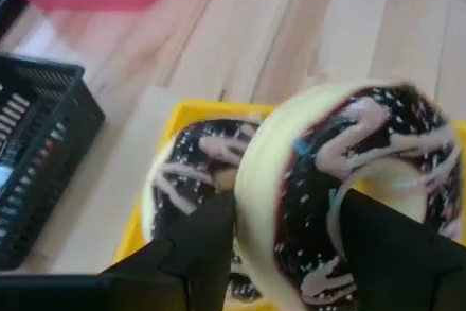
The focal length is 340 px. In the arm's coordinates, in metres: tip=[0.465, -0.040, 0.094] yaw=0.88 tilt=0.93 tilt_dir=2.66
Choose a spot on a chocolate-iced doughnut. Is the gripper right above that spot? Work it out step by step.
Chocolate-iced doughnut: pixel (305, 205)
Spot straight below the gripper: (290, 204)
Gap right in the image ≈ 0.006 m
Gap up in the image ≈ -0.008 m
Image right, in the arm's axes = (cos(yaw), sin(yaw)) = (cos(0.88), sin(0.88)) = (0.637, 0.771)
Image up, in the arm's axes = (-sin(yaw), cos(yaw)) = (-0.771, 0.637)
Move = gap right · image right + gap up · image up = 0.006 · (0.637, 0.771) + (-0.008) · (-0.771, 0.637) = (0.010, 0.000) m
Goal = tip + move = (0.465, -0.040) + (0.010, 0.000) = (0.475, -0.040) m
Distance to move = √(0.010² + 0.000²) = 0.010 m
Lined up (within 0.02 m)? 0.010 < 0.02, so yes
